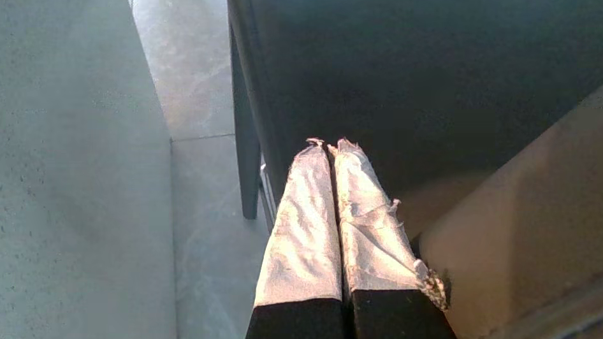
Please verify whether the lens is less than 710 mm from the spot at <67, 269>.
1. Yes
2. No
Answer:
1
Would you say the spot at <1, 96> is behind the spot at <261, 238>, depth-wise, from the camera's view?
1. Yes
2. No
Answer:
2
How much farther from the camera is the spot at <252, 220> than the spot at <166, 293>?
1. 244 mm
2. 169 mm
3. 117 mm
Answer:
2
